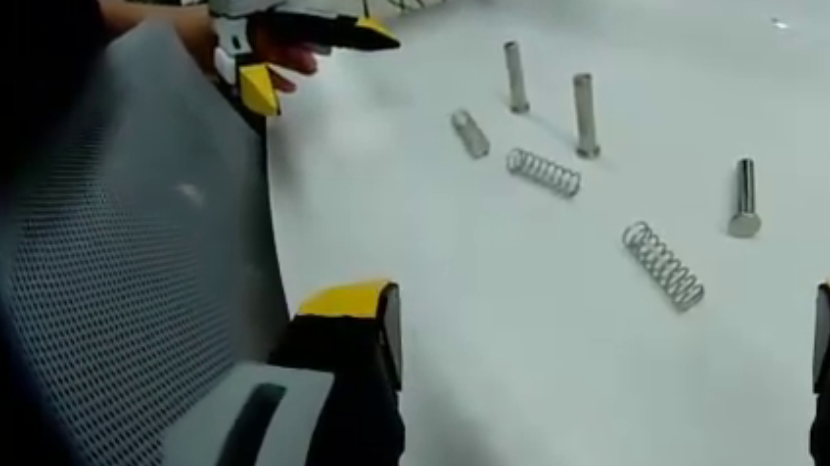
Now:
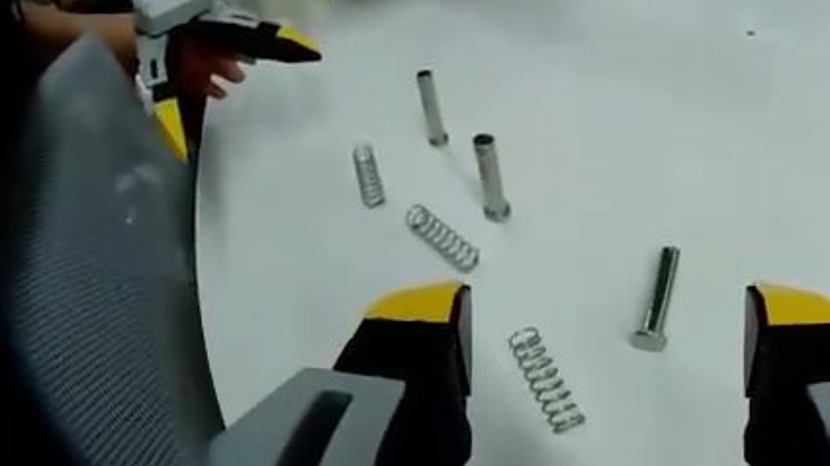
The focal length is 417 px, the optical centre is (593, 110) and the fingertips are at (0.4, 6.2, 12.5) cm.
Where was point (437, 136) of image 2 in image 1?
[519, 104]
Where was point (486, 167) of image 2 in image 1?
[581, 107]
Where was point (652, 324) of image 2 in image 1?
[745, 208]
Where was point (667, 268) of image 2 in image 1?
[746, 174]
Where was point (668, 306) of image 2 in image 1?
[753, 196]
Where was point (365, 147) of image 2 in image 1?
[461, 113]
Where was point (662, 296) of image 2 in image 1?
[747, 191]
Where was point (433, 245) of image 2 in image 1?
[535, 180]
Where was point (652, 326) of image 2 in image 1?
[745, 209]
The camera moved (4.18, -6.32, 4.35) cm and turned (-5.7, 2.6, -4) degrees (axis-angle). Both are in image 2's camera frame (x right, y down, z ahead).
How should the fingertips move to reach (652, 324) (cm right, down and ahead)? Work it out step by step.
In image 1: (745, 208)
Lens distortion: too large to triangulate
Depth by eye: about 17.7 cm
Right of the camera: about 2.8 cm
Down from the camera: about 10.1 cm
Offset = (right, down, depth) - fingertips = (2.8, 10.1, 17.7) - (0.4, 6.2, 12.5) = (2.4, 3.9, 5.2) cm
Between the fingers? no
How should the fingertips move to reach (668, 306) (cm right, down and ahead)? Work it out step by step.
In image 1: (753, 196)
Lens distortion: too large to triangulate
Depth by eye: about 19.3 cm
Right of the camera: about 3.8 cm
Down from the camera: about 10.0 cm
Offset = (right, down, depth) - fingertips = (3.8, 10.0, 19.3) - (0.4, 6.2, 12.5) = (3.4, 3.8, 6.8) cm
Between the fingers? no
